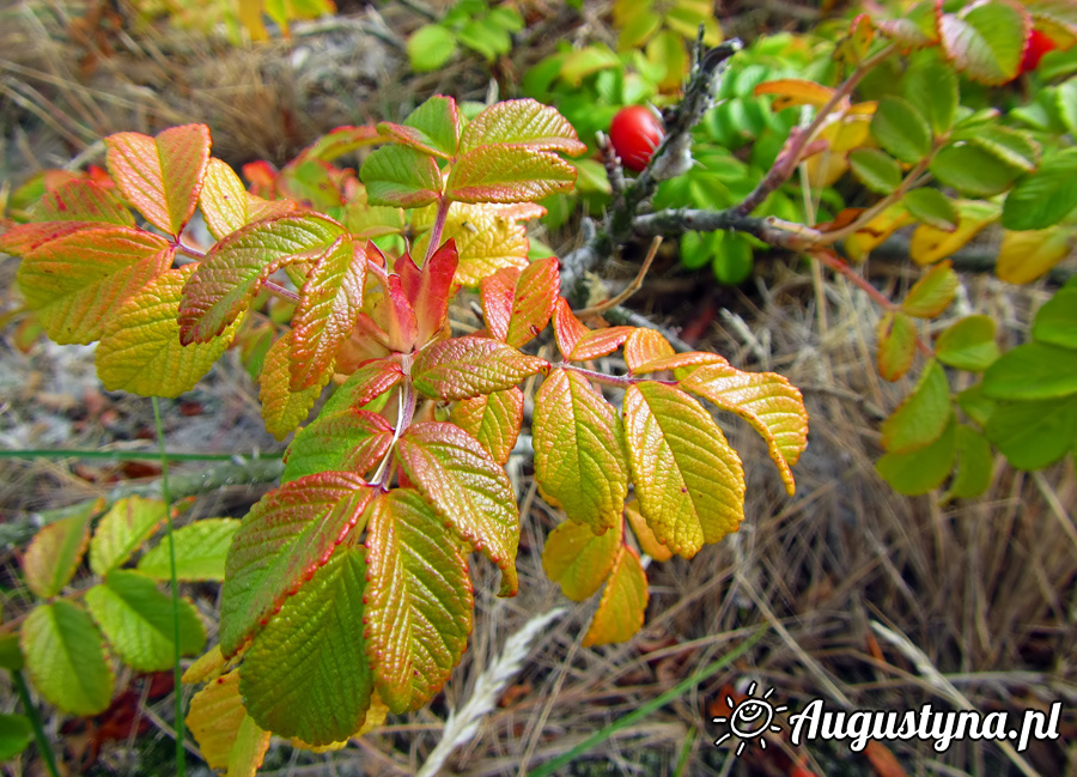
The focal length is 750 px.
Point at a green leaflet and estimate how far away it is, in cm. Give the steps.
Pixel: (413, 599)
Edges: (408, 489), (418, 706)
Size in pixels = √((418 - 408)² + (706 - 489)²) = 217 px
True size ≈ 4.0 cm
Depth = focal length · true size / size in pixels = 750 · 4.0 / 217 = 13.8 cm
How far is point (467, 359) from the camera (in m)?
0.15
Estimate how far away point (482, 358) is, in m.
0.15
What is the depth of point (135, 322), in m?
0.16
